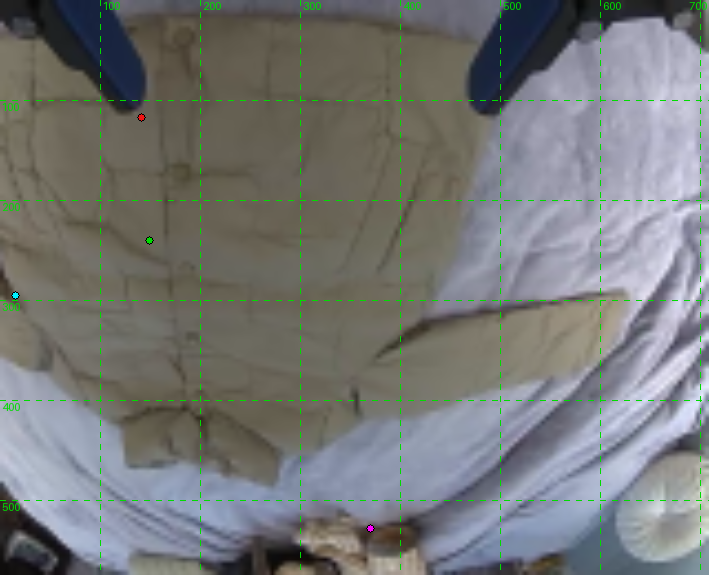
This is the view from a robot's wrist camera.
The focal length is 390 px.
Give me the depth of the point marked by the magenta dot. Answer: 78.6 centimeters
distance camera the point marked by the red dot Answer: 28.3 centimeters
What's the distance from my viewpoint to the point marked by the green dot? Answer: 35.6 centimeters
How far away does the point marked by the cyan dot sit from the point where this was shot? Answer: 37.3 centimeters
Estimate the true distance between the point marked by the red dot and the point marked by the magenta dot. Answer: 90.6 centimeters
